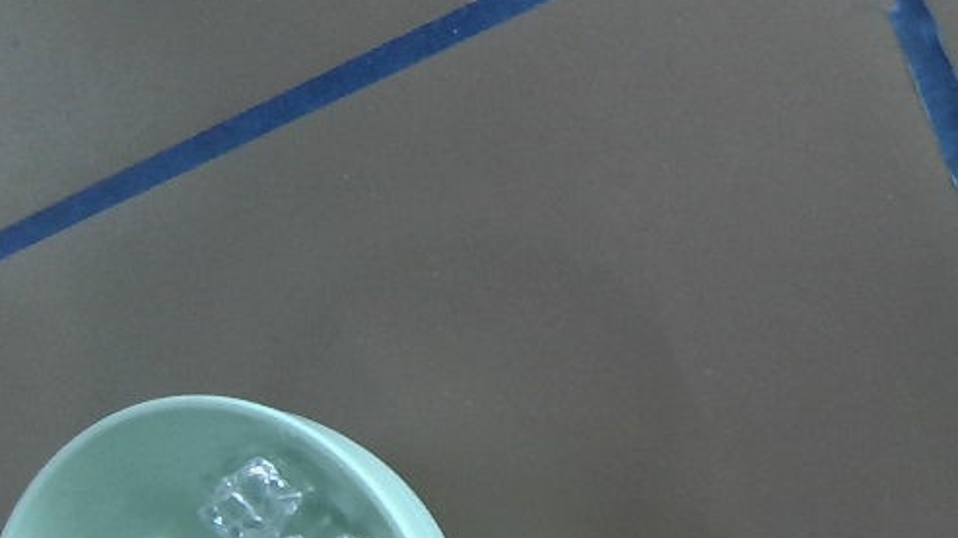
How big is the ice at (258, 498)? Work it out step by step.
Physical size ≈ 2.6 cm
Edge pixels: (221, 535), (281, 476)
Size in pixels = √((281 - 221)² + (535 - 476)²) = 84 px
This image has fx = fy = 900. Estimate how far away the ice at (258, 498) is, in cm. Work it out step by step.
Depth = focal length · physical size / size in pixels = 900 · 2.6 / 84 = 27.9 cm
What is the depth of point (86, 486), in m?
0.241
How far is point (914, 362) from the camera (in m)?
0.225
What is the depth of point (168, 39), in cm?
29.5
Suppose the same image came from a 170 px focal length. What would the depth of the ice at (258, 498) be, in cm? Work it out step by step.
Depth = focal length · physical size / size in pixels = 170 · 2.6 / 84 = 5.3 cm
